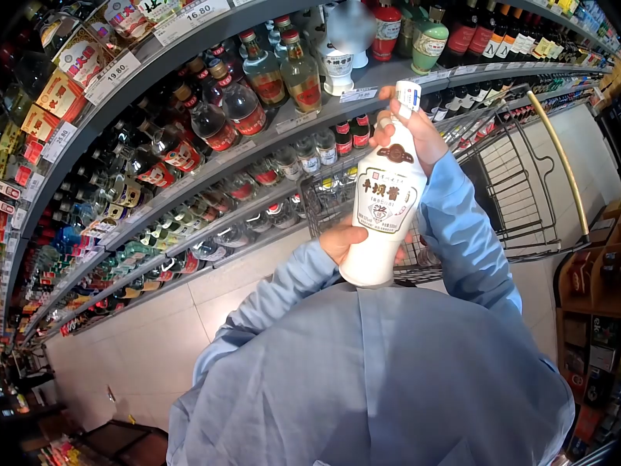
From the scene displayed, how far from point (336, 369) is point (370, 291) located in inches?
4.21

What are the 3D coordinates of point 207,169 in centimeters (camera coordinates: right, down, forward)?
(-26.7, -16.2, 56.3)

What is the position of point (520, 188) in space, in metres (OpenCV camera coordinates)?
(0.604, -0.125, 0.477)

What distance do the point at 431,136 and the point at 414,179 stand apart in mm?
56

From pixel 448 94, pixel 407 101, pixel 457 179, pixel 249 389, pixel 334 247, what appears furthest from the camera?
pixel 448 94

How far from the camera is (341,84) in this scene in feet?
1.619

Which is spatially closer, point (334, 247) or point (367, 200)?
point (367, 200)

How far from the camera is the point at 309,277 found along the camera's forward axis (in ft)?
1.138

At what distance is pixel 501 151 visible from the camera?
0.514 metres

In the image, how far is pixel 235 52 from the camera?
0.453 meters

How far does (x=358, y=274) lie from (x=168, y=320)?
5.737 feet

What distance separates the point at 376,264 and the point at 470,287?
15.4cm

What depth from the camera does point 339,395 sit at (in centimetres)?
17.7

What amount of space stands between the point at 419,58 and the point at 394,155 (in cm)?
47.3

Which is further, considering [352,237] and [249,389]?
[352,237]

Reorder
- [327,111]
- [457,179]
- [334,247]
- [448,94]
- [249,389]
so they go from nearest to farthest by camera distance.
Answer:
1. [249,389]
2. [457,179]
3. [334,247]
4. [327,111]
5. [448,94]

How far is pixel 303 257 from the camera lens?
347 millimetres

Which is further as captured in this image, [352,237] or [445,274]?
[445,274]

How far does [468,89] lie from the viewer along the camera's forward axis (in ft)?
2.077

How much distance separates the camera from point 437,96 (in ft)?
2.057

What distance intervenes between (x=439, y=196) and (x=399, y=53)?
0.543 meters

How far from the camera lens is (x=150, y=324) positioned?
1.536m

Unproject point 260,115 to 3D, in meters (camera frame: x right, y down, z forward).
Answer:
(-0.113, -0.266, 0.488)
